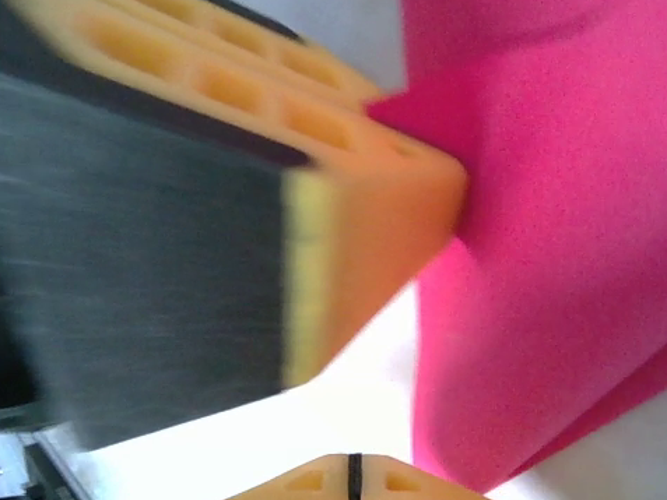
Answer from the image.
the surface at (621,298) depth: 7.6 cm
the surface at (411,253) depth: 8.2 cm
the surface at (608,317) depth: 7.7 cm
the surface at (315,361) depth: 7.6 cm
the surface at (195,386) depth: 7.5 cm
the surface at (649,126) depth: 7.1 cm
